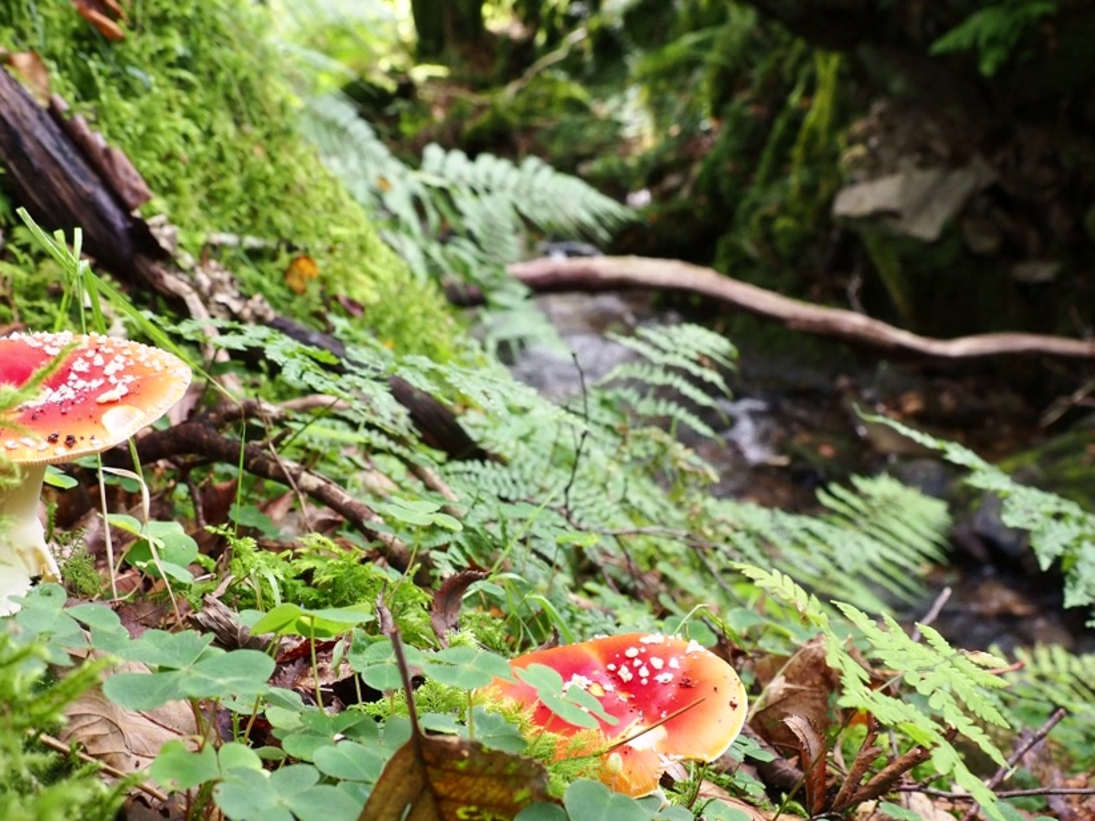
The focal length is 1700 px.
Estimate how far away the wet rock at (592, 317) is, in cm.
290.6
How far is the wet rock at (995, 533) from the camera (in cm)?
201.2
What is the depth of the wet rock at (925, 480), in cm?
221.3
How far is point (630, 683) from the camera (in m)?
0.544
